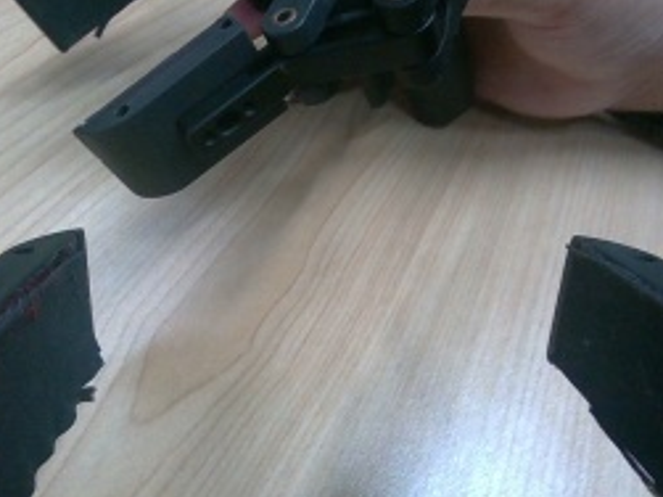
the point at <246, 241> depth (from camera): 16.8 centimetres
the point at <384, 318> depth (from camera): 16.1 centimetres
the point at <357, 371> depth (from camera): 14.8 centimetres
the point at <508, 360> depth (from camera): 16.2 centimetres
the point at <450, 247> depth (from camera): 18.5 centimetres
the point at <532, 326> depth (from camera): 17.2 centimetres
